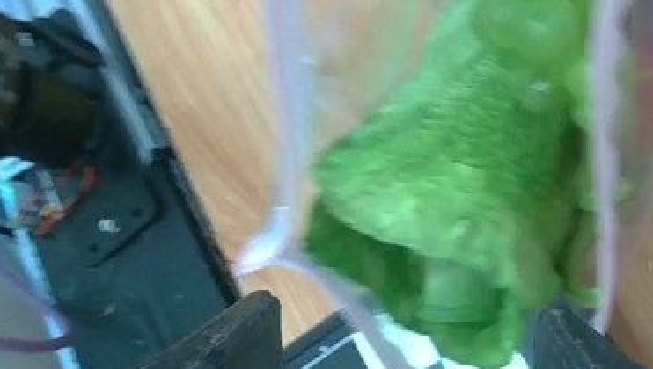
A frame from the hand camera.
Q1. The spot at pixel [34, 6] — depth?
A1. around 631 mm

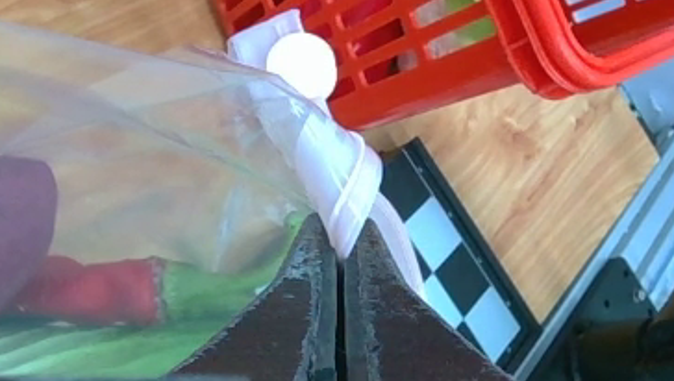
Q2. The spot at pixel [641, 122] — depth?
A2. around 778 mm

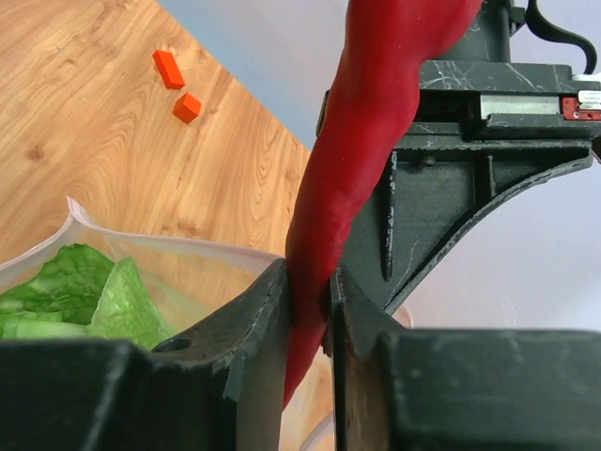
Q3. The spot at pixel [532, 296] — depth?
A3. around 609 mm

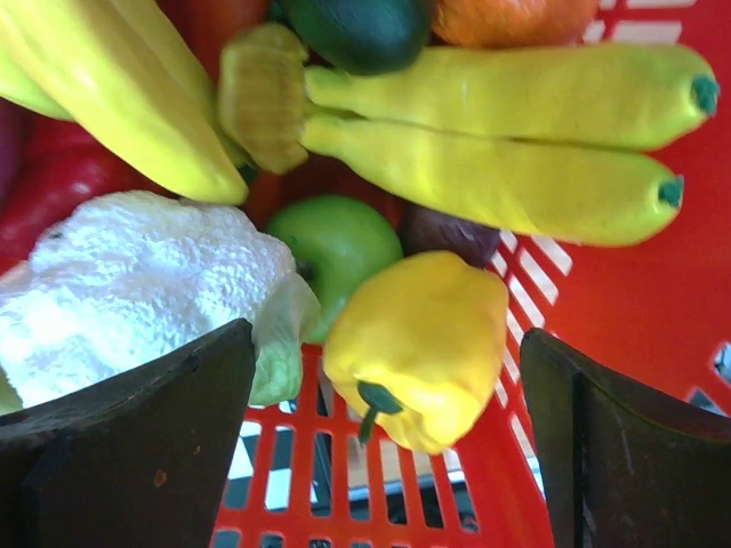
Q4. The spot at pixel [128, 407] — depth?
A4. around 87 mm

